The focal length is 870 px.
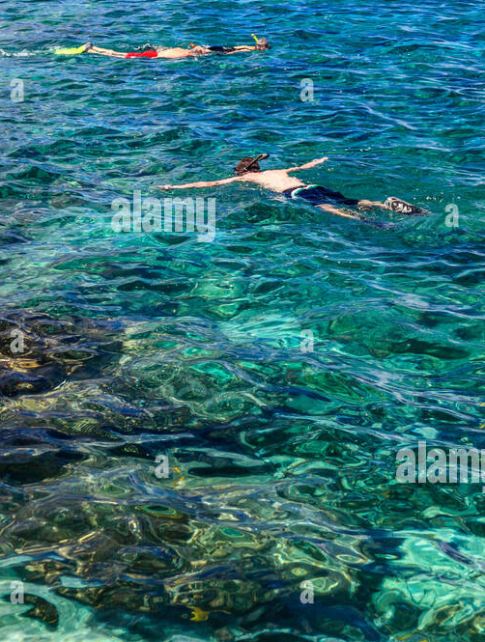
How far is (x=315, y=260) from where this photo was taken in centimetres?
997

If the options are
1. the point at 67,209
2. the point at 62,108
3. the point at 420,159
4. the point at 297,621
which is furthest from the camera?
the point at 62,108

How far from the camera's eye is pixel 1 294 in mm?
8561

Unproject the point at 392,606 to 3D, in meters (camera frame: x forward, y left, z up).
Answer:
(5.27, -0.86, -1.64)

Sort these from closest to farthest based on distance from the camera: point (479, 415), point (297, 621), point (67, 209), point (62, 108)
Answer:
point (297, 621)
point (479, 415)
point (67, 209)
point (62, 108)

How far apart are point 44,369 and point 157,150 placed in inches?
279

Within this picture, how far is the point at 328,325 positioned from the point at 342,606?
3634 mm

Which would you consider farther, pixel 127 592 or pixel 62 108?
pixel 62 108

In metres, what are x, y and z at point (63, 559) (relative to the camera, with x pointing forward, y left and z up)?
(5.40, 1.10, -1.46)

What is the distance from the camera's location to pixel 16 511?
5741 millimetres

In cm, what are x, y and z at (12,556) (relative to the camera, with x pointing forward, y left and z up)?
(537, 142, -144)

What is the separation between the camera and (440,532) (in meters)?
5.88

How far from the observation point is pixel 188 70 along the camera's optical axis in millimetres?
19073

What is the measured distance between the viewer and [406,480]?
636 centimetres

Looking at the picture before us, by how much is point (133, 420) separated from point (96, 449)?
1.55 ft

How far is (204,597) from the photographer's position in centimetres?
519

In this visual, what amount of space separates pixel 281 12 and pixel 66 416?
22313 mm

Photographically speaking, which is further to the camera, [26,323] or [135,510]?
[26,323]

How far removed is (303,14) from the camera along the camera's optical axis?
1024 inches

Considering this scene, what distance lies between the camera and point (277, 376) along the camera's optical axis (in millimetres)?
7584

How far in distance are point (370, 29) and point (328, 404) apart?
62.3 ft

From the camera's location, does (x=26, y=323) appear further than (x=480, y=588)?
Yes

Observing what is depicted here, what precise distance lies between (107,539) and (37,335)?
278 cm
